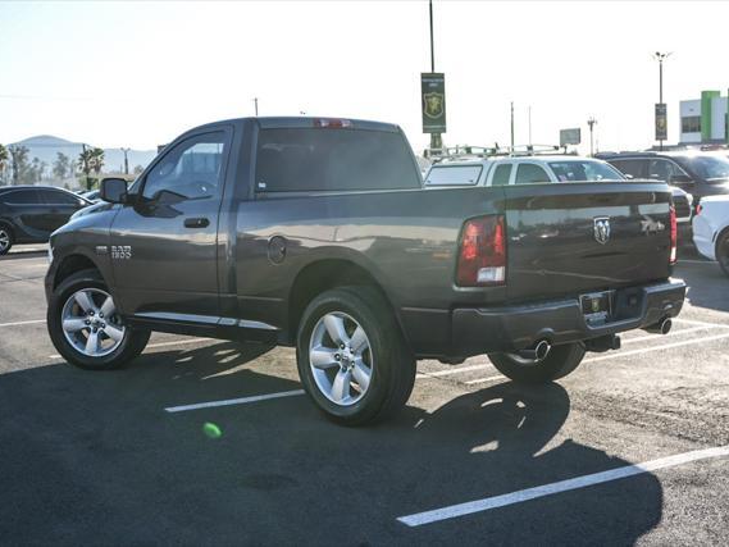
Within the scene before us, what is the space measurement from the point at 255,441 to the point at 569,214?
2261 millimetres

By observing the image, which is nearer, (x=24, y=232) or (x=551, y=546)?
(x=551, y=546)

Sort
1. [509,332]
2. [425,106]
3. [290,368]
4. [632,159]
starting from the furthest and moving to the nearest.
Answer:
1. [425,106]
2. [632,159]
3. [290,368]
4. [509,332]

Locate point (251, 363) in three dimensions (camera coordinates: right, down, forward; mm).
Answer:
(-972, 773, 7859)

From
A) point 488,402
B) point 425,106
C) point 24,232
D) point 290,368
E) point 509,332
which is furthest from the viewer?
point 425,106

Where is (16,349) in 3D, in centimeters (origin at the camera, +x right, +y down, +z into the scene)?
(-333, 72, 869)

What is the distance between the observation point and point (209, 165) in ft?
21.7

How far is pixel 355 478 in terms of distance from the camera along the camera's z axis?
15.3 ft

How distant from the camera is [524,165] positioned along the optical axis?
1450cm

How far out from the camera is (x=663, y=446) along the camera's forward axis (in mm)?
5137

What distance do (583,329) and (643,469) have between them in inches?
34.9

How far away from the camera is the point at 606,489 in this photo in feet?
14.6

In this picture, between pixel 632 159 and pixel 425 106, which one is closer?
pixel 632 159

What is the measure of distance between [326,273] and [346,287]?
31 centimetres

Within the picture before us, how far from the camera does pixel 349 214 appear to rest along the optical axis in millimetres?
5504

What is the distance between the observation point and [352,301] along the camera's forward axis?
17.9ft

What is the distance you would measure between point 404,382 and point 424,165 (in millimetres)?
19235

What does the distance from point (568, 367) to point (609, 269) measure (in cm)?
136

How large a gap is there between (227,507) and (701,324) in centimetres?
641

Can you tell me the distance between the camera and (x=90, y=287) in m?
7.61

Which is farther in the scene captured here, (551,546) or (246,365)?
(246,365)

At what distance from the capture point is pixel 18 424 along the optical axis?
5.82 metres

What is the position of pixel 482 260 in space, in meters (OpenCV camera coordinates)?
(0.64, -0.07, 4.94)
